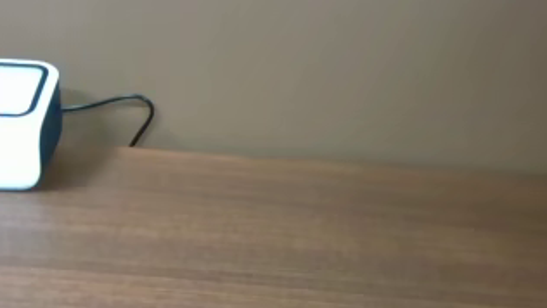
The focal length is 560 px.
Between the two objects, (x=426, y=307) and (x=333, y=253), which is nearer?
(x=426, y=307)

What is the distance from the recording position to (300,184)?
1.896 ft

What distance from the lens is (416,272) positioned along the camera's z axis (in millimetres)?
444

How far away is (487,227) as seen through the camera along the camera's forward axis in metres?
0.53

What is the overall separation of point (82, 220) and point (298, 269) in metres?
0.19

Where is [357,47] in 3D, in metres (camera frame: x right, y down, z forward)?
(0.091, -0.113, 0.605)

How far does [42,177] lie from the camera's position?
52.3 centimetres

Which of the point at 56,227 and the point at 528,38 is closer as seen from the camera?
the point at 56,227

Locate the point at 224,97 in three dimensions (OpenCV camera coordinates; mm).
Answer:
(-53, -61, 628)

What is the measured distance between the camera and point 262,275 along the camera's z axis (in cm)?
42.7

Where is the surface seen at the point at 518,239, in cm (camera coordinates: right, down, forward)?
(22.9, 8.0, 50.8)

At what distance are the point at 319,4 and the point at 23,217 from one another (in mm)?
349

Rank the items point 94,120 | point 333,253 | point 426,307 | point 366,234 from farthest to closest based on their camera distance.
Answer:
point 94,120 > point 366,234 > point 333,253 > point 426,307

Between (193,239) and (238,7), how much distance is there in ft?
0.84

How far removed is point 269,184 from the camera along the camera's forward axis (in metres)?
0.57

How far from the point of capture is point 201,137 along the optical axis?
0.65m

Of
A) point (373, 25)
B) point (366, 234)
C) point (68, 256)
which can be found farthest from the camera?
point (373, 25)

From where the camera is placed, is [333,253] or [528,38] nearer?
[333,253]

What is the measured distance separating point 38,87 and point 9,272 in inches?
8.14

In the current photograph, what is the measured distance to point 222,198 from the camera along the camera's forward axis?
53.7 centimetres

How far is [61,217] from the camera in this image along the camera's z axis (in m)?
0.48

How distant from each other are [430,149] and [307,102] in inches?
6.06

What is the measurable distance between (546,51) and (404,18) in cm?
16.2
